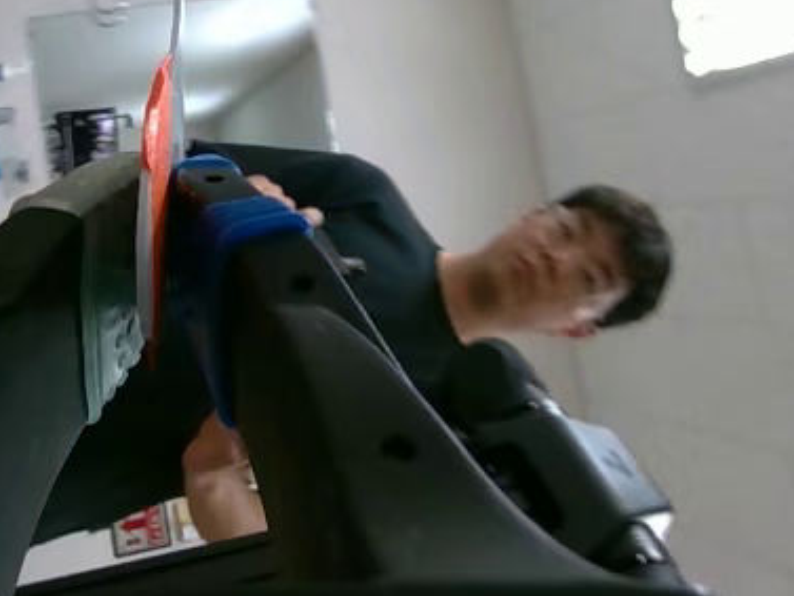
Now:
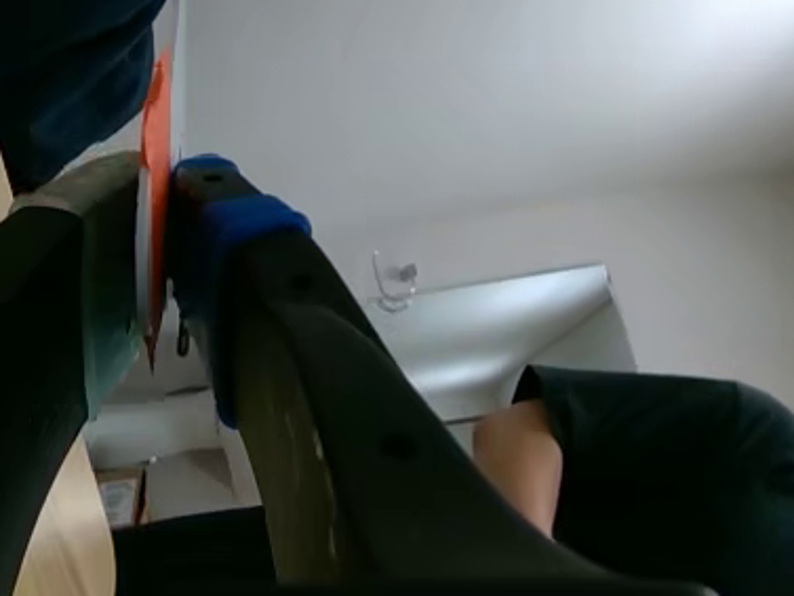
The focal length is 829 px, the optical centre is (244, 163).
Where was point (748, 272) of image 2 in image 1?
[431, 8]
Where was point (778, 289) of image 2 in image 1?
[452, 24]
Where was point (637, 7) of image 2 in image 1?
out of view
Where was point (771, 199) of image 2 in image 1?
out of view
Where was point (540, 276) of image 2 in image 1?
out of view
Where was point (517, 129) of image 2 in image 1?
out of view
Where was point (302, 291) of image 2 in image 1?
on the gripper
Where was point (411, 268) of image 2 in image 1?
out of view
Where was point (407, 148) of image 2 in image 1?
out of view
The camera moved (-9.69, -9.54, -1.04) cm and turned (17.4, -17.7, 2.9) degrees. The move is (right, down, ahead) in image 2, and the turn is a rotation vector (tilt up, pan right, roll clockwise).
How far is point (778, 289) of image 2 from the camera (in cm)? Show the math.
Same point in image 1: (452, 24)
Lens distortion: too large to triangulate
Depth by eye: about 237.4 cm
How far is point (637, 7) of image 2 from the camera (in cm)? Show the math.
Same point in image 1: out of view, so can't triangulate
Depth by eye: about 163.2 cm
